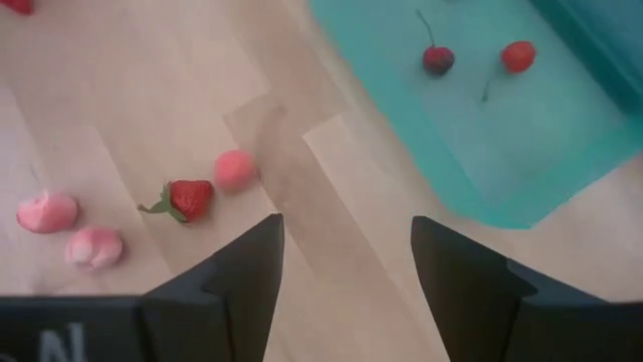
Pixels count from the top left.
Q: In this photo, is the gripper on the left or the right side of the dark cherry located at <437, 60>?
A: left
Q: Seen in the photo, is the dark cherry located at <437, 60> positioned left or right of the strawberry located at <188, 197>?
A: right
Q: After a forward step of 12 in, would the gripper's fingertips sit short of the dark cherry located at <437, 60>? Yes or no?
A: no
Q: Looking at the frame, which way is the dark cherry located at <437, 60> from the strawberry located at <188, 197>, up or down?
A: up
